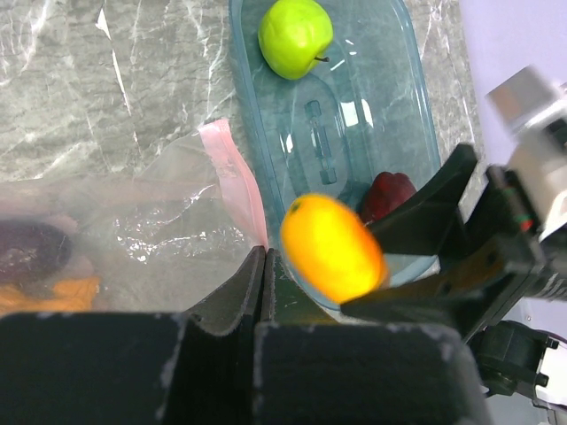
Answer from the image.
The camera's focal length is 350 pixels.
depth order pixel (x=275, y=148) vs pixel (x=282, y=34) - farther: Pixel (x=275, y=148).
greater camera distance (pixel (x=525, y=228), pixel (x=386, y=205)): Pixel (x=386, y=205).
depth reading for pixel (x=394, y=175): 0.44 metres.
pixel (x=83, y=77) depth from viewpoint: 0.31 metres.
